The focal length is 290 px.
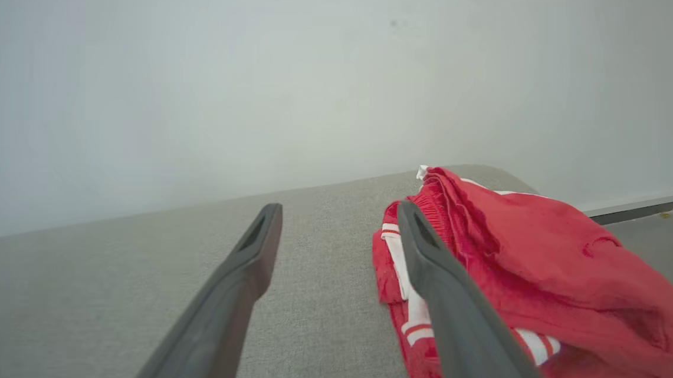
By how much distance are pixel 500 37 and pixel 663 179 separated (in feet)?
2.023

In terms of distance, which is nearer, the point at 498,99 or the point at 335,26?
the point at 335,26

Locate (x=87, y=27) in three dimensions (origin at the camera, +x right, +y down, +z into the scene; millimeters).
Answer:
(-398, -259, 468)

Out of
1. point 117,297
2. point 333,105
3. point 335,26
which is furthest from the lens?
point 333,105

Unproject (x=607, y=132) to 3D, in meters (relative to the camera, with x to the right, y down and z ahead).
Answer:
(0.599, -0.127, 0.598)

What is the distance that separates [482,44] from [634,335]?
523 millimetres

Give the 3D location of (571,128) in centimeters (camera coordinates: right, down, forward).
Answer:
(50.5, -13.2, 59.0)

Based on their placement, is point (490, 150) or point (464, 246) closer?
point (464, 246)

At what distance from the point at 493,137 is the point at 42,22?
0.825 m

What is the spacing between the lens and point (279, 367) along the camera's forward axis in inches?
7.68

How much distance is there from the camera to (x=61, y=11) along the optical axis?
45.6 centimetres

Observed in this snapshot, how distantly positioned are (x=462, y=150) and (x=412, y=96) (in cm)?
16.4

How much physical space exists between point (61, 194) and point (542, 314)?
816mm

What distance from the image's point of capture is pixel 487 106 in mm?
561

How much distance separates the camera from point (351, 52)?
50.7cm

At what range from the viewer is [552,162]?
24.62 inches

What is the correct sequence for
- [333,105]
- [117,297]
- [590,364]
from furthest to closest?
[333,105] > [117,297] > [590,364]

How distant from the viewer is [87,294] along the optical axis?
27.9 cm

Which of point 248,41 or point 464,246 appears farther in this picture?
point 248,41

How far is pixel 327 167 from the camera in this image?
0.602m

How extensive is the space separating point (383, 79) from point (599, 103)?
0.467m

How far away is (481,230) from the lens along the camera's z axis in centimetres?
15.7

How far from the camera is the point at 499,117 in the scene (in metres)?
0.573
